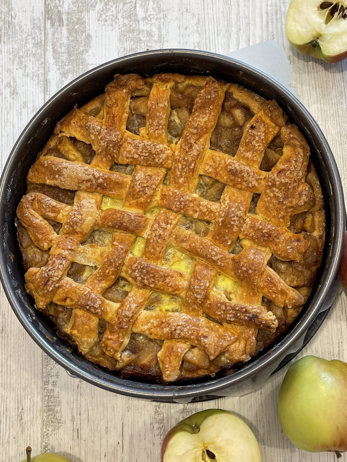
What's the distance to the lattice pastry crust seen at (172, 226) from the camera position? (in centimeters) Somewhere near 48.5 cm.
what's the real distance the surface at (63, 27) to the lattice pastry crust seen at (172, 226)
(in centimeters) Close to 21.2 cm.
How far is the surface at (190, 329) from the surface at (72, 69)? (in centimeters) Best guess: 24.8 cm.
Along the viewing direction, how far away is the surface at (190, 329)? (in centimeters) Estimated at 47.7 cm.
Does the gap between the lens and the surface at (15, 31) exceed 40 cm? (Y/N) Y
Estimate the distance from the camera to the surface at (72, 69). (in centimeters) Maybe 56.2 cm.
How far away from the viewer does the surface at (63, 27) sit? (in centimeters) Roughly 56.5 cm.
